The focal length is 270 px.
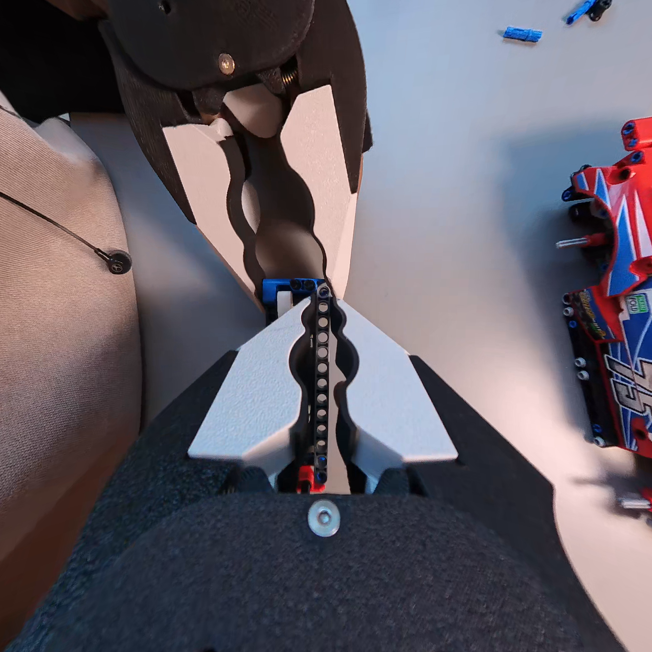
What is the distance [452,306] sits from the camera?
0.591 ft

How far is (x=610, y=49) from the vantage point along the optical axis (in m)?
0.193

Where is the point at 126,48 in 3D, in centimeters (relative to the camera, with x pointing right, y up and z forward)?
(-7.2, 10.0, 9.9)

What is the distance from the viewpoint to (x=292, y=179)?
191 millimetres

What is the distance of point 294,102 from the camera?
4.24 inches

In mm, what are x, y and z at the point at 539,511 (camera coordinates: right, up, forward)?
(42, -37, 54)

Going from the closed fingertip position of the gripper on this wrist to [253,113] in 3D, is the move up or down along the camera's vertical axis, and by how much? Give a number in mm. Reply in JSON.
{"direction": "up", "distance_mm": 87}

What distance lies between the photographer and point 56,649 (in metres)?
0.038

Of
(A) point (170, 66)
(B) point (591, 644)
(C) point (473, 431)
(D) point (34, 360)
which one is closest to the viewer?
(B) point (591, 644)

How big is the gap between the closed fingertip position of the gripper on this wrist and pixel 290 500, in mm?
111

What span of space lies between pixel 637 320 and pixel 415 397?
0.507 ft

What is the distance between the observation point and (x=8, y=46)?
183 mm

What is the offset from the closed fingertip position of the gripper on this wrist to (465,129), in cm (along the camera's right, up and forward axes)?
(9.7, 12.3, 3.8)

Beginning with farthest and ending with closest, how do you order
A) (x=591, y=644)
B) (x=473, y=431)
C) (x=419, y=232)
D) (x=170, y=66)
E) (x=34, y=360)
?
(x=419, y=232)
(x=34, y=360)
(x=170, y=66)
(x=473, y=431)
(x=591, y=644)

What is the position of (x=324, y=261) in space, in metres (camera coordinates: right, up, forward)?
(-0.001, 0.036, 0.150)

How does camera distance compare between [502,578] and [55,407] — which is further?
[55,407]

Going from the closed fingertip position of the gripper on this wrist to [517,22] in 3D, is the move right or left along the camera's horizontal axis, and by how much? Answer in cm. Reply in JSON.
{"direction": "right", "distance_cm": 13.8}

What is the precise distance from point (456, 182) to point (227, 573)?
225 mm

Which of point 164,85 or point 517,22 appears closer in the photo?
point 164,85

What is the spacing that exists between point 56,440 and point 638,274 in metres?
0.292

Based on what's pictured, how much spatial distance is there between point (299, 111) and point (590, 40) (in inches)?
9.66

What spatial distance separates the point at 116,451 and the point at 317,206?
0.589 ft

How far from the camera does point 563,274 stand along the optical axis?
7.07 inches

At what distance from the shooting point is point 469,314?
17.9 cm

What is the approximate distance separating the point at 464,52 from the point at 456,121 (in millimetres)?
54

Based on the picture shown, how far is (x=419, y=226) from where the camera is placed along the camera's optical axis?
7.31 inches

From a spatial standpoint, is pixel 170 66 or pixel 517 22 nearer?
pixel 170 66
